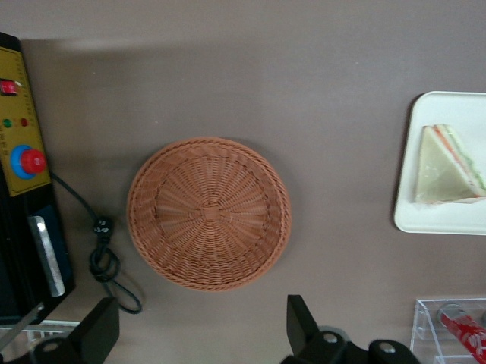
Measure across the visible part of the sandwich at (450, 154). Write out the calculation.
Real size ≈ 13.7 cm
Edge pixels: (450, 127), (450, 202)
Size in pixels = 202 - 127 = 75 px
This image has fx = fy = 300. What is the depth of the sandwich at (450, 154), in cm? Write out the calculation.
Distance = focal length · real size / size in pixels = 300 · 13.7 / 75 = 54.8 cm
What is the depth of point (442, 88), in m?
0.517
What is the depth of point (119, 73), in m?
0.519
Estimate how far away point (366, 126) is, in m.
0.535
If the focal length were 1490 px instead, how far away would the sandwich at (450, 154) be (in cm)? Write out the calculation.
Distance = focal length · real size / size in pixels = 1490 · 13.7 / 75 = 272.2 cm
